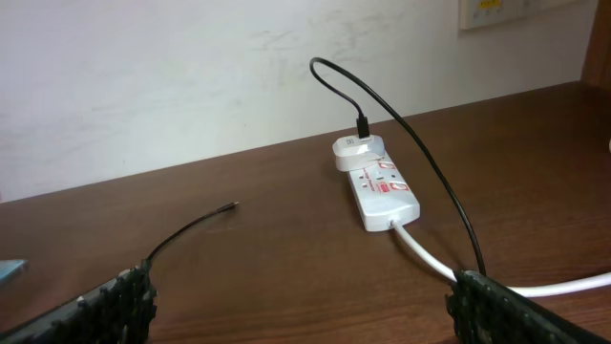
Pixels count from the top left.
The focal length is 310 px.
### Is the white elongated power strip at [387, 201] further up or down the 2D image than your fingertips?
The white elongated power strip at [387, 201] is further up in the 2D image.

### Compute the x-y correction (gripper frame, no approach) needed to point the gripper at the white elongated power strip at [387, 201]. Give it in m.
It's 0.095 m to the right and 0.107 m down in the gripper's frame.

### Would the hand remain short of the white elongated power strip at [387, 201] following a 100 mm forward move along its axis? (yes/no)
yes

